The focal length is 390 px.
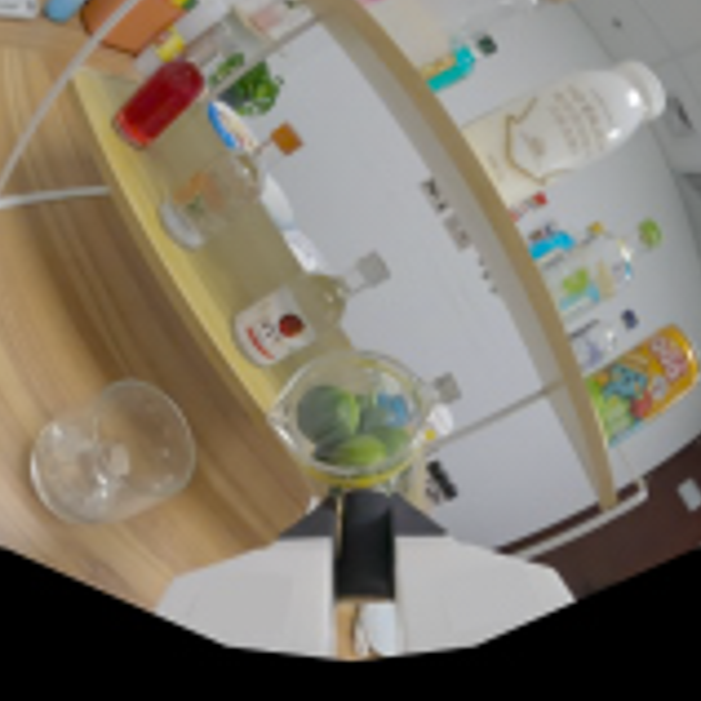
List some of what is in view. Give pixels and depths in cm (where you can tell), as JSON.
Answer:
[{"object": "red label", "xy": [272, 330], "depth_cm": 21.9}, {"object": "orange pack", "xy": [645, 379], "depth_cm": 19.7}, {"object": "white bottle", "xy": [596, 113], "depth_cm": 14.3}, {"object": "empty clear glass cup", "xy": [108, 445]}]

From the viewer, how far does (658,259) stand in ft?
5.611

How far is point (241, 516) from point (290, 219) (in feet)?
1.587

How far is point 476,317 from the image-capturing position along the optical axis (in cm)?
203.6

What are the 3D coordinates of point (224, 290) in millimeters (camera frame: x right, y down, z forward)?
(-84, -38, 245)

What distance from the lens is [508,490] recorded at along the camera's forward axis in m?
2.447

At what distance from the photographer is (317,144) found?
182.0cm

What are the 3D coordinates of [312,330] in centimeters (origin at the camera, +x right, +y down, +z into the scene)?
(-2.2, -1.1, 22.2)

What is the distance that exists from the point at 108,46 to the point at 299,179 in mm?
1518

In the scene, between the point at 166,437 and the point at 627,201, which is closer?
the point at 166,437

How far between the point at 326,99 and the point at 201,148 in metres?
1.805

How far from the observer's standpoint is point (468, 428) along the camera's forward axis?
42.7cm

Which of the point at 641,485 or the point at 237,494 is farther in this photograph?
the point at 237,494

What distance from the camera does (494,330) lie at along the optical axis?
204.7cm

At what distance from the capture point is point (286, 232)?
0.627 metres

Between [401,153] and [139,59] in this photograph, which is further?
[401,153]

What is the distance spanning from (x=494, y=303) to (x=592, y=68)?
1.531 m

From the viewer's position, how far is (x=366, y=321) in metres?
2.153
